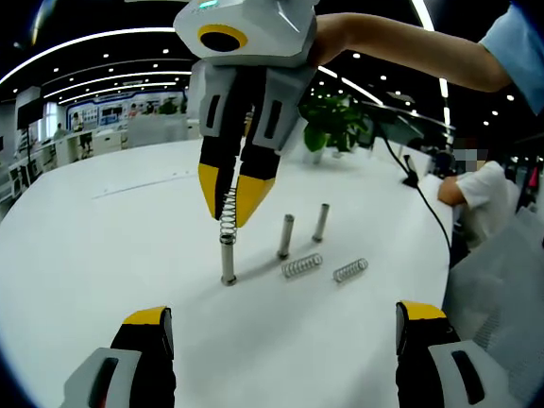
Checking: how far is pixel [450, 189] from my camera right now? Answer in centimetres. Use a full sentence.
Answer: The picture puts pixel [450, 189] at a depth of 58.5 cm.
distance from camera to pixel [318, 212]? Answer in centimetres. Use a full sentence.
Answer: Pixel [318, 212] sits 38.8 cm from the camera.
Can you tell how far pixel [375, 340] is from the camera? Answer in centimetres. Use a full sentence.
Answer: The range from the camera to pixel [375, 340] is 14.5 cm.
Measure pixel [235, 262] to pixel [375, 340], straight line. Answer in centimetres. Use a full sentence.
Answer: Measured point to point, pixel [235, 262] and pixel [375, 340] are 18.4 cm apart.
What's the depth of pixel [183, 71] in this frame? Answer in centimetres. Use a full sentence.
Answer: Along the camera's viewing axis, pixel [183, 71] is 448.2 cm out.
camera to pixel [250, 281] distance pls
Answer in centimetres. Use a full sentence.
Answer: Pixel [250, 281] lies at roughly 21.1 cm from the camera.
For this image, is pixel [369, 216] less than 60 cm away from the camera?
Answer: Yes.
Work out how far pixel [235, 262] is from the camera's viewpoint. Answer in centimetres. Use a full sentence.
Answer: The depth of pixel [235, 262] is 23.8 cm.
